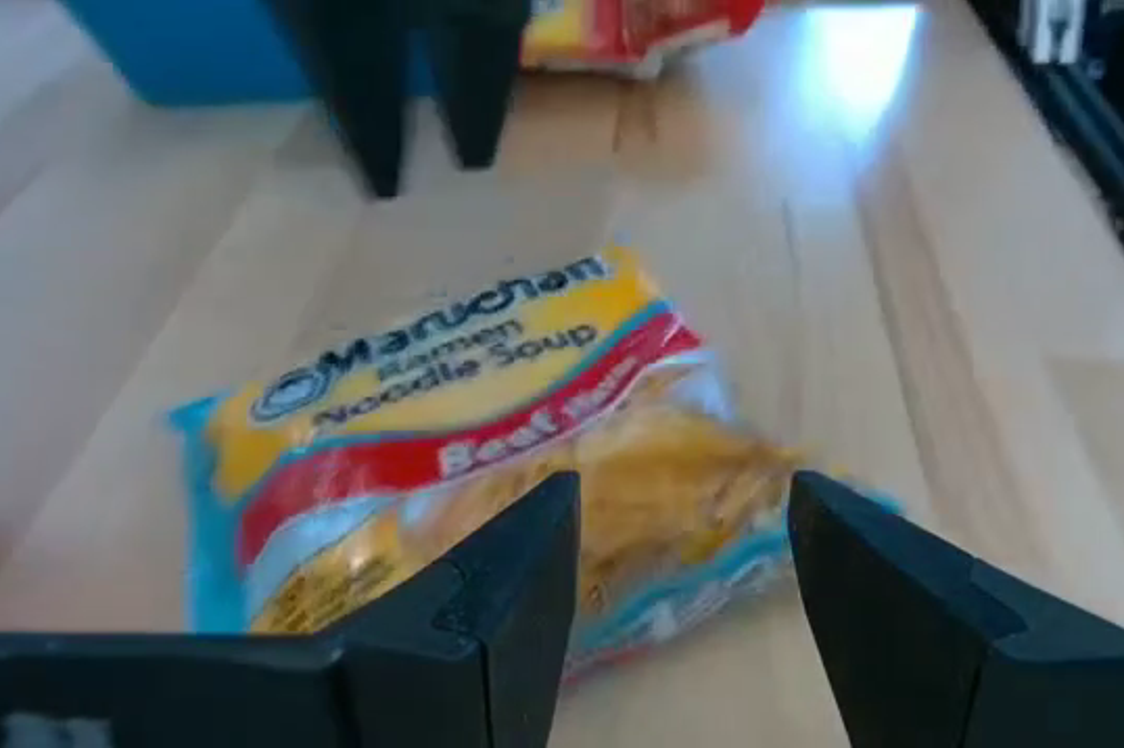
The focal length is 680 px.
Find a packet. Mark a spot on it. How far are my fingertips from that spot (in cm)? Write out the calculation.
Where the fingertips would meet: pixel (683, 497), depth ~ 11.0 cm
Packet: pixel (360, 456), depth ~ 15.3 cm
Forward = object depth - fingertip depth = 15.3 - 11.0 = 4.3 cm
Right of the fingertips ~ -6.9 cm
Down from the fingertips ~ -0.2 cm
Distance = sqrt(forward**2 + right**2 + down**2) = sqrt(4.3**2 + (-6.9)**2 + (-0.2)**2) = 8.1 cm
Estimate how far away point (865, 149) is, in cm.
28.4
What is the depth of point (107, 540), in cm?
17.6
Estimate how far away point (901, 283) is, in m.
0.232
